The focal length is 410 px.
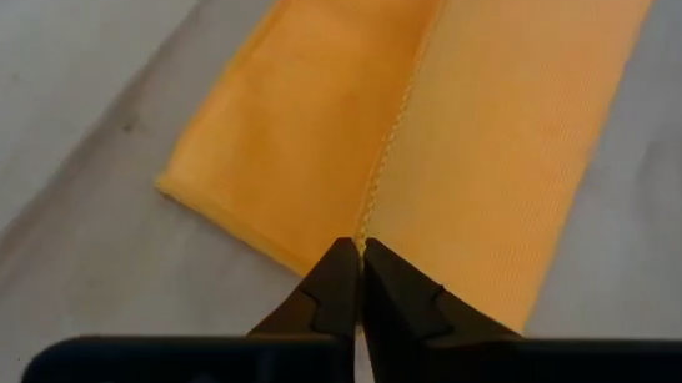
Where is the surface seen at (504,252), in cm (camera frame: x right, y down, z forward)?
(7.0, 2.7, 17.8)

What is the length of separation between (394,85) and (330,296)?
12.1cm

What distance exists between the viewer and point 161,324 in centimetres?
14.4

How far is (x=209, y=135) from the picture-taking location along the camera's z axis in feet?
0.495

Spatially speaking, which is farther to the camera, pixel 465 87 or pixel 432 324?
pixel 465 87

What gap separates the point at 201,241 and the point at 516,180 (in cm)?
13.6

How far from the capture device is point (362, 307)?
0.090 metres

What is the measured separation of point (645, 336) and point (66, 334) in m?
0.280

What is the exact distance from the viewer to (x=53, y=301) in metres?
0.133

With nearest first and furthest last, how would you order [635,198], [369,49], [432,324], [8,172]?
1. [432,324]
2. [8,172]
3. [369,49]
4. [635,198]

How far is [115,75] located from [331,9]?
3.52 inches

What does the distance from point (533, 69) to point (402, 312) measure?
16.8 cm

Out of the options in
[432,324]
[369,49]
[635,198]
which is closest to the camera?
[432,324]

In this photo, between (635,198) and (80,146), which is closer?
(80,146)

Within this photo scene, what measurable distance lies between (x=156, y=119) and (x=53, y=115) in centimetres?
3.4

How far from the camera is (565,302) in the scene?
210mm

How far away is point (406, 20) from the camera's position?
0.177m

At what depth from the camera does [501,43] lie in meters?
0.188

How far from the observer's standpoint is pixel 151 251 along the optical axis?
0.145 m

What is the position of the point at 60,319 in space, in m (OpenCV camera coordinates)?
(-0.096, 0.044, 0.133)

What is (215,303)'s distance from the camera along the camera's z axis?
15.1 centimetres

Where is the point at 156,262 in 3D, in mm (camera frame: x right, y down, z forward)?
(-68, 26, 145)

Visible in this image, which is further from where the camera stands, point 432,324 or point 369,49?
point 369,49
